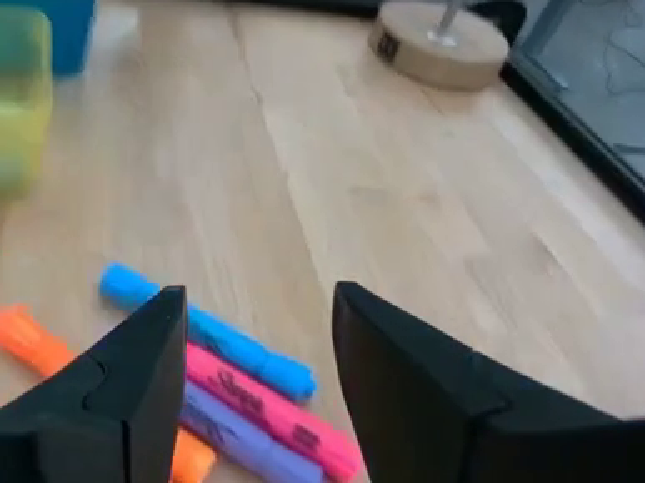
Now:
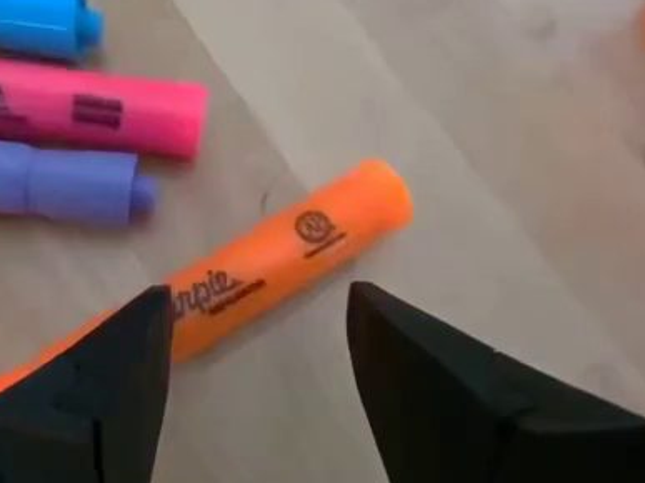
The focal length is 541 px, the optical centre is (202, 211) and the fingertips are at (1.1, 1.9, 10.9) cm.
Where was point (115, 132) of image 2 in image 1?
[312, 452]
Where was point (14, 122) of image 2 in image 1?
[262, 423]
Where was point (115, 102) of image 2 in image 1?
[316, 436]
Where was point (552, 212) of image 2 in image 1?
out of view
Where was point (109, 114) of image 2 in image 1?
[311, 441]
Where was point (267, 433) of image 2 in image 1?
out of view
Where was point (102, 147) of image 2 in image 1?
[304, 454]
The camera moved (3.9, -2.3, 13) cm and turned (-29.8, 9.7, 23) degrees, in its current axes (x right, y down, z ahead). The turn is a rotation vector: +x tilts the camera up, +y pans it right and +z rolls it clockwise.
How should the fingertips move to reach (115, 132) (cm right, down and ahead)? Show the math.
In image 1: (312, 452)
Lens distortion: small
Corrected for the turn = (312, 452) rotated by (29.8, -9.7, -23) degrees = (239, 122)
Parallax in x = 239 - 115 = 124 px
Pixels from centre = 239 - 202 = 37 px
Depth = (focal length * move right - pixels from centre * move ahead) / parallax = (541 * 3.9 - 37 * 13) / 124 = (2109.9 - 481) / 124 = 1628.9 / 124 = 13.1 cm
Right of the camera = (x - centre x) * depth / focal length = (115 - 202) * 13.1 / 541 = -2.1 cm
Down from the camera = (y - centre y) * depth / focal length = (132 - 211) * 13.1 / 541 = -1.9 cm
Offset = (right, down, depth) - fingertips = (-2.1, -1.9, 13.1) - (1.1, 1.9, 10.9) = (-3.2, -3.8, 2.2) cm
Is that point where the fingertips would close? no
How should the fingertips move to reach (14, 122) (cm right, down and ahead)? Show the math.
In image 1: (262, 423)
Lens distortion: small
Corrected for the turn = (262, 423) rotated by (29.8, -9.7, -23) degrees = (188, 118)
Parallax in x = 188 - 14 = 174 px
Pixels from centre = 188 - 202 = -14 px
Depth = (focal length * move right - pixels from centre * move ahead) / parallax = (541 * 3.9 - (-14) * 13) / 174 = (2109.9 - (-182)) / 174 = 2291.9 / 174 = 13.2 cm
Right of the camera = (x - centre x) * depth / focal length = (14 - 202) * 13.2 / 541 = -4.6 cm
Down from the camera = (y - centre y) * depth / focal length = (122 - 211) * 13.2 / 541 = -2.2 cm
Offset = (right, down, depth) - fingertips = (-4.6, -2.2, 13.2) - (1.1, 1.9, 10.9) = (-5.7, -4.1, 2.3) cm
Is that point where the fingertips would close? no
